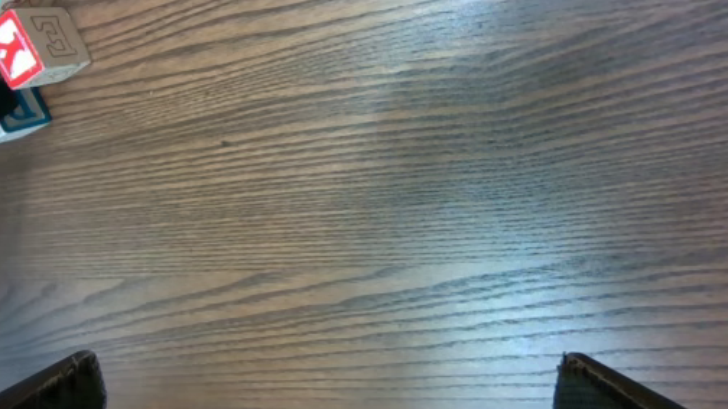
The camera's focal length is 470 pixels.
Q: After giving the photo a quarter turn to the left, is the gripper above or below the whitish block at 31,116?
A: above
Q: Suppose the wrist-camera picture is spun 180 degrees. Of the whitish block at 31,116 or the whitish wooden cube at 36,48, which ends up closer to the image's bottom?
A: the whitish wooden cube
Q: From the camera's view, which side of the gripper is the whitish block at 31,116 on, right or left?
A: left
